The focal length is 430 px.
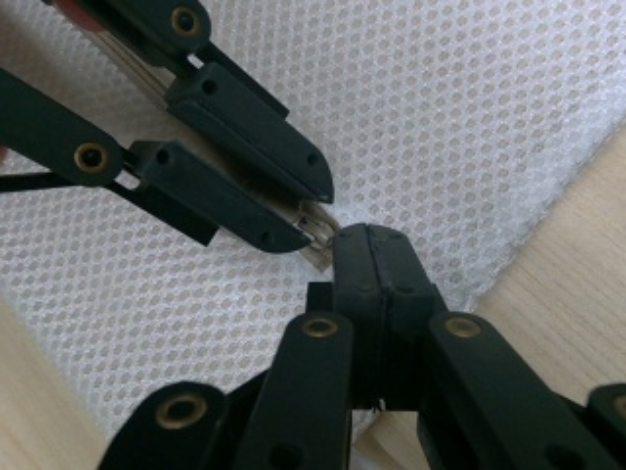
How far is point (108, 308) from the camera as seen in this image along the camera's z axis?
0.406ft

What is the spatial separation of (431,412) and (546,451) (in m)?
0.025

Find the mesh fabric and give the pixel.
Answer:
[462, 126]

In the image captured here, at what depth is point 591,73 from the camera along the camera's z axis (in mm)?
105

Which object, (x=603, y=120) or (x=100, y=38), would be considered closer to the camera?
(x=603, y=120)

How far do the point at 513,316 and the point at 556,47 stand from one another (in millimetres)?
71

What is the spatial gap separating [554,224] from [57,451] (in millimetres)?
149

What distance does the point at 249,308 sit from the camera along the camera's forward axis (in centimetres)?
11.6

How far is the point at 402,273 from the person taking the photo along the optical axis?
0.071 meters

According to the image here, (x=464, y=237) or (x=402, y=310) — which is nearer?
(x=402, y=310)

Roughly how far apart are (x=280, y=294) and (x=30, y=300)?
7.7 cm

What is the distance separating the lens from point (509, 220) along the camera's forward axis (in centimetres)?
10.5

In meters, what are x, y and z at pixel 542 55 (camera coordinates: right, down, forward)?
(0.061, -0.047, 0.109)

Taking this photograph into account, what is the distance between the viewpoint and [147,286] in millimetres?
123

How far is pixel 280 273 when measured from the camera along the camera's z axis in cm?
11.5

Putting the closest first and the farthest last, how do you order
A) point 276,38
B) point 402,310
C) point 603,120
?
point 402,310 → point 603,120 → point 276,38

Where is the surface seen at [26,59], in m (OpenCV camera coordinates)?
(-0.093, -0.057, 0.141)

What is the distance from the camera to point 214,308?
11.8 centimetres
